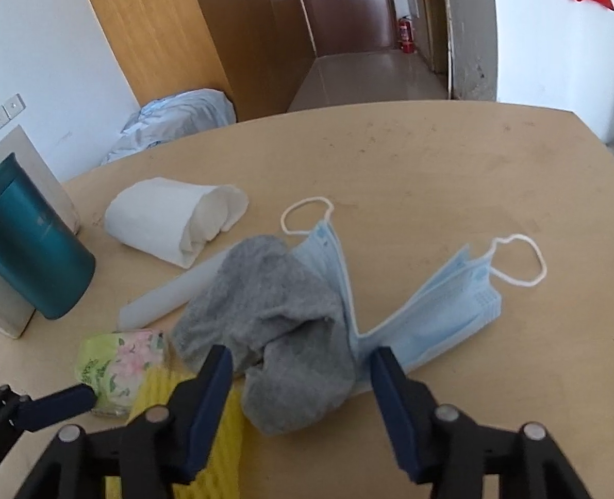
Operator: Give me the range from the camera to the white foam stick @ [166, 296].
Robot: I'd estimate 19.9 cm.
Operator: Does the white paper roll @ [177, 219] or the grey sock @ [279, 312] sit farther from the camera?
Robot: The white paper roll.
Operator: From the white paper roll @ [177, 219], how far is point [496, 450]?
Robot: Close to 22.0 cm.
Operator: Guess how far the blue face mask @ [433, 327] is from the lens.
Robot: Depth: 13.0 cm.
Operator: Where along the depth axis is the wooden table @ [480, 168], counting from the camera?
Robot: 22.7 cm.
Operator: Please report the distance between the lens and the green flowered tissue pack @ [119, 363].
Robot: The camera is 15.8 cm from the green flowered tissue pack @ [119, 363].
